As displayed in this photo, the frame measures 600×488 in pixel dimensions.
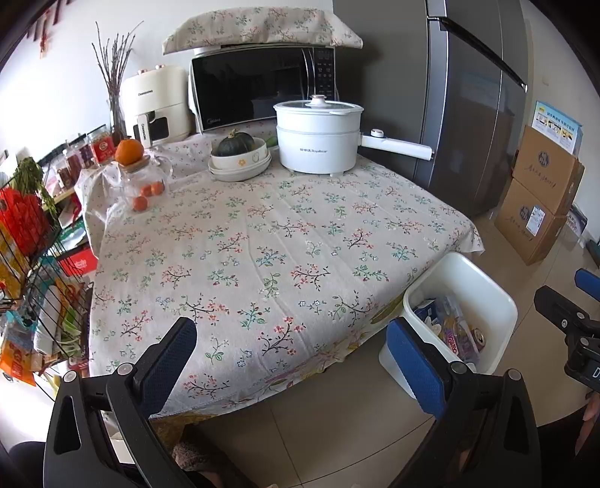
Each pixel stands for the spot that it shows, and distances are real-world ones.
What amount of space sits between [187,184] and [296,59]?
51.4 cm

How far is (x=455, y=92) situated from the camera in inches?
16.75

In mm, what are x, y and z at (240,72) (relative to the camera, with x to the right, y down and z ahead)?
(-156, -527, 508)

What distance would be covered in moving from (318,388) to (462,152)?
2.849 feet

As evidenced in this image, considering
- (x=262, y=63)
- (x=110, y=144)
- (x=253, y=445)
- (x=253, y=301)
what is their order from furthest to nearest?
(x=110, y=144) > (x=262, y=63) > (x=253, y=445) > (x=253, y=301)

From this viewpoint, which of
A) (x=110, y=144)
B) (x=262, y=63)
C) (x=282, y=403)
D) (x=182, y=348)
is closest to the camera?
(x=182, y=348)

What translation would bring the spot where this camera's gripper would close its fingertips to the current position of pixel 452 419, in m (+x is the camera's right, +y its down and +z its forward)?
(0.046, 0.013, -0.090)

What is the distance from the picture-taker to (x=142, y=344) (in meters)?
0.25

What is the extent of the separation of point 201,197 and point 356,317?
0.45m

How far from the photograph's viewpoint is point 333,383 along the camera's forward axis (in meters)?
0.49

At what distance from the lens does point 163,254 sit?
0.38 metres

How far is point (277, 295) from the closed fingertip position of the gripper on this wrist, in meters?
0.18

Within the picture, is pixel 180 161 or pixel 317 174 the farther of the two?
pixel 180 161

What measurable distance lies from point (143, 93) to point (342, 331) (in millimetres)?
843

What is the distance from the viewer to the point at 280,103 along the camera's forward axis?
0.54 metres

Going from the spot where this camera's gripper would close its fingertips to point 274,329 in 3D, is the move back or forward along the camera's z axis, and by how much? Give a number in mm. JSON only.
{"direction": "forward", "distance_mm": 140}

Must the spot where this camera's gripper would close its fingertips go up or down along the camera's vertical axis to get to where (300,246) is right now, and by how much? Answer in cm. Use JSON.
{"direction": "up", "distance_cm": 4.7}

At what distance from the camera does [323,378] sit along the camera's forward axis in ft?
1.63

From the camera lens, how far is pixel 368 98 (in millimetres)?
707

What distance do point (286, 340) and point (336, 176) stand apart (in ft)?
1.48

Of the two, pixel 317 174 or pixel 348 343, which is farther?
pixel 317 174

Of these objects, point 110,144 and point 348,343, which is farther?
point 110,144

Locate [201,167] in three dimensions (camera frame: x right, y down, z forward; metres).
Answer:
(-0.306, -0.285, 0.688)

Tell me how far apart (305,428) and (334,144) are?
0.67 m

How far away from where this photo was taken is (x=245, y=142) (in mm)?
537

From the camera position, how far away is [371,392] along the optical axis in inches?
18.09

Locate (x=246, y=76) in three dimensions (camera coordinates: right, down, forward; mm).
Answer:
(-138, -521, 525)
